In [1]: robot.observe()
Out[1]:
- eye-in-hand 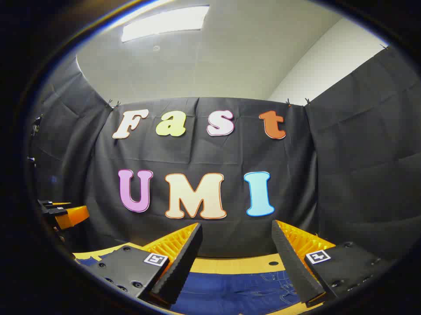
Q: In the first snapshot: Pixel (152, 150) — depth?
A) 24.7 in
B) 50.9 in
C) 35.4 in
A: C
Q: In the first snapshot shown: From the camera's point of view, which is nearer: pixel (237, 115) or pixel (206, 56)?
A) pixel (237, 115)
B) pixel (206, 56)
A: A
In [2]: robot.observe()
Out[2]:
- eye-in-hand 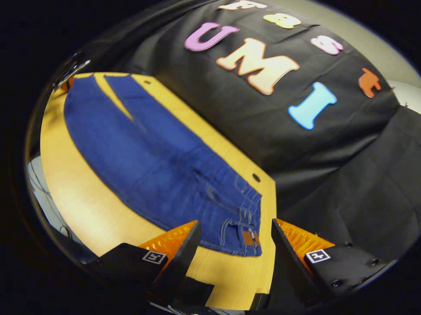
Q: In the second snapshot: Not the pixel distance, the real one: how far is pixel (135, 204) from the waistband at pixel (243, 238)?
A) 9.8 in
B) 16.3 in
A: A
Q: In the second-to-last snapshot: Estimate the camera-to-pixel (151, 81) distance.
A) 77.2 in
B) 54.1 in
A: A
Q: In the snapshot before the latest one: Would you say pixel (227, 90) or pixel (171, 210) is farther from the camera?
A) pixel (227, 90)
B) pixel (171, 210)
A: A
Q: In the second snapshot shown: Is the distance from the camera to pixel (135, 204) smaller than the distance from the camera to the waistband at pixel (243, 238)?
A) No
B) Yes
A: B
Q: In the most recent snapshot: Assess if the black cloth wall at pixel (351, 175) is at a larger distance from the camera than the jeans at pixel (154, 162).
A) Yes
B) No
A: A
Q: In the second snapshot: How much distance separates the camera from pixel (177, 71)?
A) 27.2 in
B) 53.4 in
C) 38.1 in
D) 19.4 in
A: A
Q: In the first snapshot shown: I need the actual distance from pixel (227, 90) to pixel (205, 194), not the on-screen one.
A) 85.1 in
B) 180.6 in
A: A
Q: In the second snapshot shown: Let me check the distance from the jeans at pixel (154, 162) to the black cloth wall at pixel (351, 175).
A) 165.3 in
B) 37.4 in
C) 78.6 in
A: B
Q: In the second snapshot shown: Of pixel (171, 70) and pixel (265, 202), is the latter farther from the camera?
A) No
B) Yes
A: A
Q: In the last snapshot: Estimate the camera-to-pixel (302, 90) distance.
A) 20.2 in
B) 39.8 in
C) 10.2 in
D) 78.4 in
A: A
